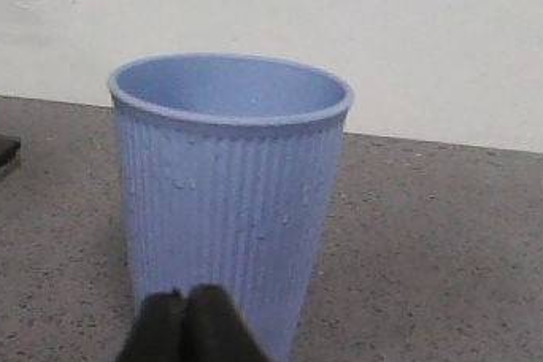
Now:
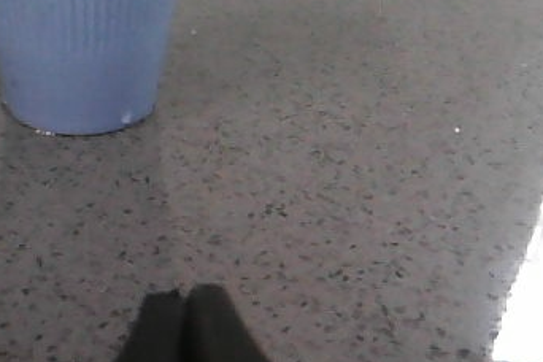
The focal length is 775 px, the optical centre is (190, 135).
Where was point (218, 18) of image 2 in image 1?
[344, 256]
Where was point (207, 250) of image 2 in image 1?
out of view
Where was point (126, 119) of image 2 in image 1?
out of view
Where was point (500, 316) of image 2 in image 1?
out of view
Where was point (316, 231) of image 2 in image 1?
out of view
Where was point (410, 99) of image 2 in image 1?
out of view
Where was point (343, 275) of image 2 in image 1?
out of view
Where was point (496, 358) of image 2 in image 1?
out of view
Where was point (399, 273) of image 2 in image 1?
out of view
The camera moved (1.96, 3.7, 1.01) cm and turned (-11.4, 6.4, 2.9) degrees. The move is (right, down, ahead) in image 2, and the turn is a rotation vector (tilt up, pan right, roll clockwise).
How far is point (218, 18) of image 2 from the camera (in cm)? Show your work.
Match in image 1: (344, 256)
Lens distortion: small
Corrected for the turn = (344, 256) rotated by (11.4, -6.4, -2.9) degrees = (256, 94)
Parallax in y = 94 - 18 = 76 px
Pixels from centre = 94 - 135 = -41 px
Depth = (focal length * move down - pixels from centre * move ahead) / parallax = (775 * 3.7 - (-41) * 1.01) / 76 = (2867.5 - (-41.41)) / 76 = 2908.91 / 76 = 38.3 cm
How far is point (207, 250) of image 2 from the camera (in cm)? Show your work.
Match in image 1: out of view, so can't triangulate
Depth ≈ 22.6 cm
